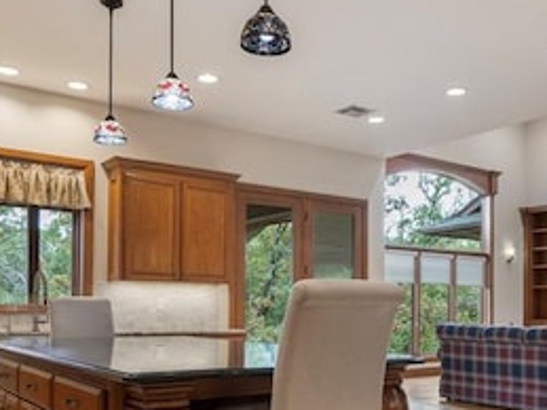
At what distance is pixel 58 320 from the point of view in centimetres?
377

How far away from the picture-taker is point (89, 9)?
4299mm

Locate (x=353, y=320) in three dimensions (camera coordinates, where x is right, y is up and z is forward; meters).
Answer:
(0.26, -0.36, 1.98)

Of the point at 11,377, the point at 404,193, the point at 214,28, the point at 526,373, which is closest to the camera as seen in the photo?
the point at 11,377

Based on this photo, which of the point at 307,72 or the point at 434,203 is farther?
the point at 434,203

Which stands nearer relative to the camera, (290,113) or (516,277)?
(290,113)

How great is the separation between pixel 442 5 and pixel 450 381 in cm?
408

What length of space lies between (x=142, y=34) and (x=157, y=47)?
222 mm

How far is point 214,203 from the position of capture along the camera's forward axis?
634 cm

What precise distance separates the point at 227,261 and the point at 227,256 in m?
0.04

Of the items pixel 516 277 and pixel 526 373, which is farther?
pixel 516 277

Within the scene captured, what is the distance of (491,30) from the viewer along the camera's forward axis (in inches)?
169

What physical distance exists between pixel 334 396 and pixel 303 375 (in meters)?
0.16

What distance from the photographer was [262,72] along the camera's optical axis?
5.31 metres

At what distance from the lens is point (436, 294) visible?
9.68m

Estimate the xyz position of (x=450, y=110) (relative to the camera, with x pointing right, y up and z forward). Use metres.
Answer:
(1.70, 0.87, 6.10)

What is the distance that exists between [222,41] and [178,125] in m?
2.03

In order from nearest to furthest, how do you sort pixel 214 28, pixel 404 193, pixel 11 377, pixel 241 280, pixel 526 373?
1. pixel 11 377
2. pixel 214 28
3. pixel 526 373
4. pixel 241 280
5. pixel 404 193

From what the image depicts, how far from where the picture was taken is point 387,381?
2.53 metres

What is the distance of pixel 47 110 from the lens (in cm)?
596

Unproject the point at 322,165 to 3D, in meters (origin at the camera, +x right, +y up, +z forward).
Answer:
(0.59, 0.43, 7.54)

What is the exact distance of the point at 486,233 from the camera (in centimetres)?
1019

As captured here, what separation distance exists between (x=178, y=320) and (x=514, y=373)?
3331 millimetres
